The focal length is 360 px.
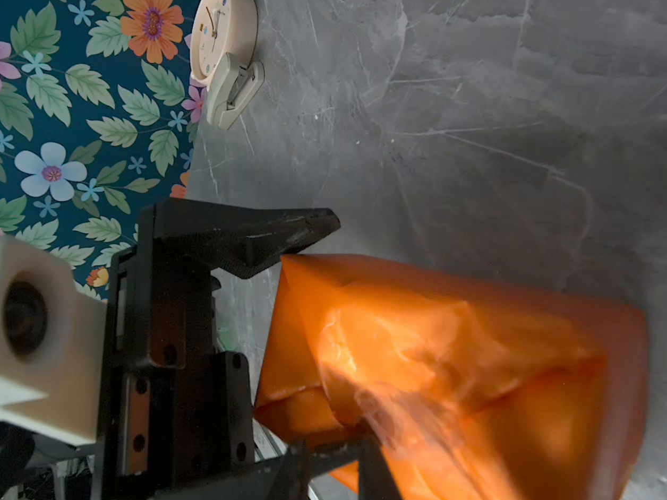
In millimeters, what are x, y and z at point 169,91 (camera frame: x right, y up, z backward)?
(-297, 268, -635)

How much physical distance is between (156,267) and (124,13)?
58.8 cm

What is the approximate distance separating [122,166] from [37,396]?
0.646 meters

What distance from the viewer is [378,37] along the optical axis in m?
0.319

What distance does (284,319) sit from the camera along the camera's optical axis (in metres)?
0.175

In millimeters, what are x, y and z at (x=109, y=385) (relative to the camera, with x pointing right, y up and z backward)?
(-95, -53, -146)

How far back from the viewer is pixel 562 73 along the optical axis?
0.215 meters

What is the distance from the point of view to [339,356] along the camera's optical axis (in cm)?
14.4

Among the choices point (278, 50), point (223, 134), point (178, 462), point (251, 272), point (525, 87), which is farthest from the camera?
point (223, 134)

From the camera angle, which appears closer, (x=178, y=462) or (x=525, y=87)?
(x=178, y=462)

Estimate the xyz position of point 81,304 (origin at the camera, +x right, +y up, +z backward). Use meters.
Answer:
(-0.103, -0.021, -0.142)

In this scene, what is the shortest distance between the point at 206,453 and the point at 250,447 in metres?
0.027

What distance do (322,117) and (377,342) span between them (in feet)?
0.940

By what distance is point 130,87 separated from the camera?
1.966ft

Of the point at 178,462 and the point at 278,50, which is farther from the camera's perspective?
the point at 278,50

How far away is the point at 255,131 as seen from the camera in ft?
1.527

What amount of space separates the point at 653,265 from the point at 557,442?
0.450 feet

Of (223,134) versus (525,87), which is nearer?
(525,87)

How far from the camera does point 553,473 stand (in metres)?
0.095

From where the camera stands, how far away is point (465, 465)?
0.353 feet

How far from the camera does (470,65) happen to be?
10.07 inches

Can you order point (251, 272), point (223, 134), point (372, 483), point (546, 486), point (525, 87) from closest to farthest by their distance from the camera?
1. point (372, 483)
2. point (546, 486)
3. point (251, 272)
4. point (525, 87)
5. point (223, 134)
